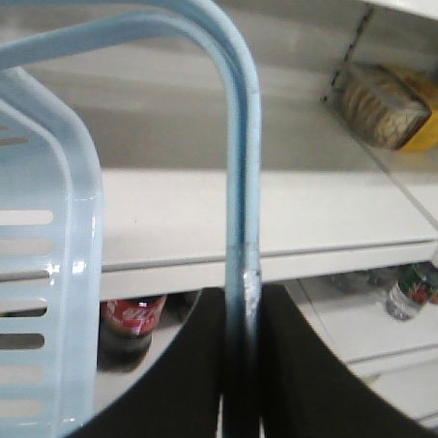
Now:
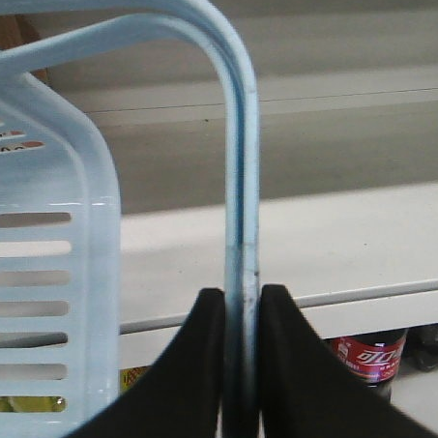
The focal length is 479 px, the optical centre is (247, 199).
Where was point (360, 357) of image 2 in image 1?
[124, 313]
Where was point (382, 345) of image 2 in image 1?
[145, 304]
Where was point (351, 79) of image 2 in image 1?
[158, 57]
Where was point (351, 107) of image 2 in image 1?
[154, 84]
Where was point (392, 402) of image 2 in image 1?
[151, 349]
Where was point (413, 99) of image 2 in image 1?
[211, 86]
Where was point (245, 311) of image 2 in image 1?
moved
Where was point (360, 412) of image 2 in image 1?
on the gripper
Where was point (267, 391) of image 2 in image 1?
on the gripper
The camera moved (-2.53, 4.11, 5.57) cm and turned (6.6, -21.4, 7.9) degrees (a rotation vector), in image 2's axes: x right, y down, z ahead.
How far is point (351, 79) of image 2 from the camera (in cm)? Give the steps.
Same point in image 1: (158, 57)
Lens distortion: small
With the camera's turn undone = (158, 57) rotated by (-6.6, 21.4, -7.9) degrees = (324, 117)
Parallax in y = 117 - 79 = 38 px
Pixels from centre = 117 - 199 = -82 px
Depth = (focal length · move down - pixels from centre · move ahead) / parallax = (479 · 4.11 - (-82) · 5.57) / 38 = (1968.69 - (-456.74)) / 38 = 2425.43 / 38 = 63.8 cm
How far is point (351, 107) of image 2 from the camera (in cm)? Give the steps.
Same point in image 1: (154, 84)
Lens distortion: small
With the camera's turn undone = (154, 84) rotated by (-6.6, 21.4, -7.9) degrees = (324, 143)
Parallax in y = 143 - 107 = 36 px
Pixels from centre = 143 - 199 = -56 px
Depth = (focal length · move down - pixels from centre · move ahead) / parallax = (479 · 4.11 - (-56) · 5.57) / 36 = (1968.69 - (-311.92)) / 36 = 2280.61 / 36 = 63.4 cm
